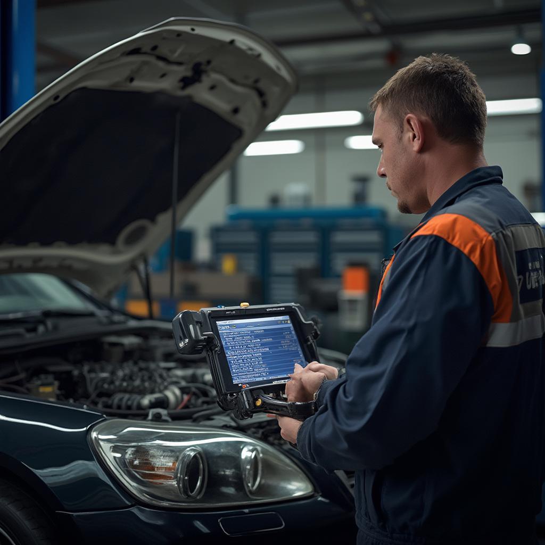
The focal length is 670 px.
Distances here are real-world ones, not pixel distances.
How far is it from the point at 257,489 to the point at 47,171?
1379 millimetres

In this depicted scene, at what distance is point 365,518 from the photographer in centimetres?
116

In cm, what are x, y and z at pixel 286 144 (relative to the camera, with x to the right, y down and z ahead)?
(30, -272, 1418)

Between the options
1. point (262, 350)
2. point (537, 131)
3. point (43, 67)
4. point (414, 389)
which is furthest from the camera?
point (537, 131)

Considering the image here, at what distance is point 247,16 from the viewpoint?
884 cm

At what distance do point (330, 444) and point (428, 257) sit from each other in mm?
344

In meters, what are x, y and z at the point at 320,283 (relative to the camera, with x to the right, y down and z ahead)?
(0.48, 0.11, 6.73)

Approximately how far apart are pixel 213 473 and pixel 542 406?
815 mm

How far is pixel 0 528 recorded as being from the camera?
1529 mm

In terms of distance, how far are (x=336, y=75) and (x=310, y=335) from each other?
11.6 metres

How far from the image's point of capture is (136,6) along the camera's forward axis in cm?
834

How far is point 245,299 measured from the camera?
23.7 feet

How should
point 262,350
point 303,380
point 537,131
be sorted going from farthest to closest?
1. point 537,131
2. point 262,350
3. point 303,380

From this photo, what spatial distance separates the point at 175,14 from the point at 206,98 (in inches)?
271

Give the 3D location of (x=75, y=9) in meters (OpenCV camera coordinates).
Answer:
(-2.51, -3.35, 8.52)

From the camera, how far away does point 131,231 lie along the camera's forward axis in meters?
2.95

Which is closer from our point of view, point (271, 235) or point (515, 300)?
point (515, 300)

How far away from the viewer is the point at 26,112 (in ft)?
6.04

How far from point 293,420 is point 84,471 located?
1.84ft

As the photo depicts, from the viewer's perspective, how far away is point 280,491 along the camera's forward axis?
167cm

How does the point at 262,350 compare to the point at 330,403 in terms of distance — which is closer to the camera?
the point at 330,403

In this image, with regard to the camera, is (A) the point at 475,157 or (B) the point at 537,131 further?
(B) the point at 537,131

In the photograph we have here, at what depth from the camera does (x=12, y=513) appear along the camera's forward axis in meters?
1.51
